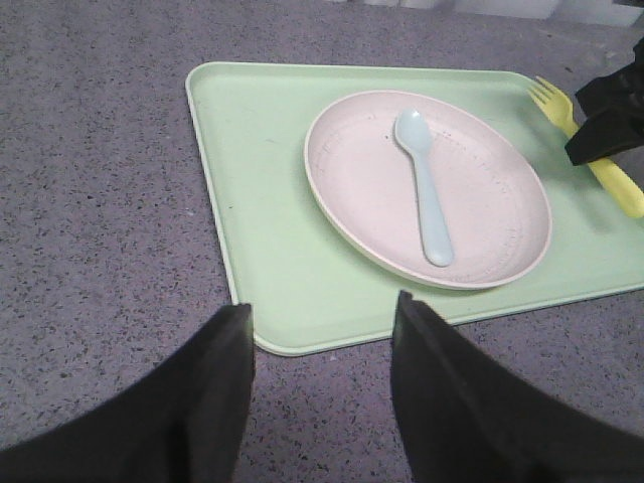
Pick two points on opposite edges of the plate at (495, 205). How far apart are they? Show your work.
Actual size ≈ 19.5 cm
Opposite edges: (308, 131), (546, 250)
Apparent size = √((546 − 308)² + (250 − 131)²) = 266 px
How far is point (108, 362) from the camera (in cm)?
26.5
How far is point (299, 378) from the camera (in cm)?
28.6
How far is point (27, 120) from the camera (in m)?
0.352
